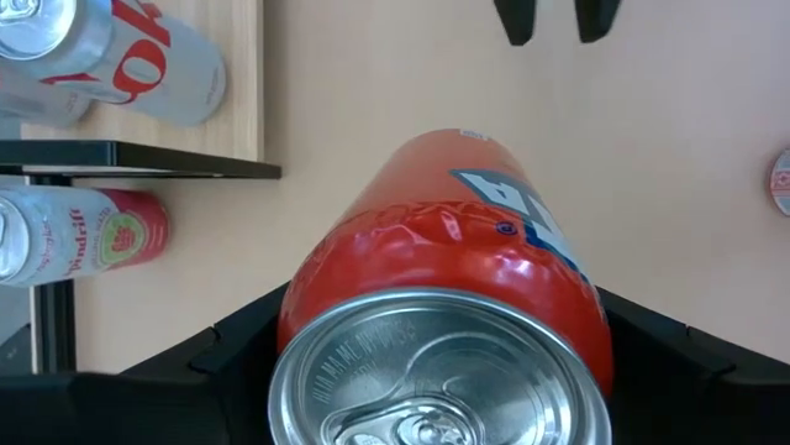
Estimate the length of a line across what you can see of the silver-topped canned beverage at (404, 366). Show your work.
Physical span ≈ 4.9 cm
Edges: (277, 366), (585, 366)
Span in the image = 585 - 277 = 308 px
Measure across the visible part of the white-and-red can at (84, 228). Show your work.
Physical span ≈ 6.1 cm
Edges: (84, 189), (84, 276)
Span in the image = 276 - 189 = 87 px
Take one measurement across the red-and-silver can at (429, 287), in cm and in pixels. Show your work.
Physical span ≈ 5.5 cm
Edges: (290, 287), (593, 287)
Span in the image = 593 - 290 = 303 px
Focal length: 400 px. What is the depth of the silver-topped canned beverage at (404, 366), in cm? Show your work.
Distance = focal length · physical span / span in the image = 400 · 4.9 / 308 = 6.4 cm
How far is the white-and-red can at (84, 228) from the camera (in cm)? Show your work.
Distance = focal length · physical span / span in the image = 400 · 6.1 / 87 = 28.0 cm
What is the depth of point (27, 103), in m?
0.261
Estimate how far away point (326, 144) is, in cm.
33.7
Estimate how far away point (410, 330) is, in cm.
6.2
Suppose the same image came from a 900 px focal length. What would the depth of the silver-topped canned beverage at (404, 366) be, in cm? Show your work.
Distance = focal length · physical span / span in the image = 900 · 4.9 / 308 = 14.3 cm
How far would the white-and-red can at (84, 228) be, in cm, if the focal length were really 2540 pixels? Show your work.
Distance = focal length · physical span / span in the image = 2540 · 6.1 / 87 = 178.1 cm
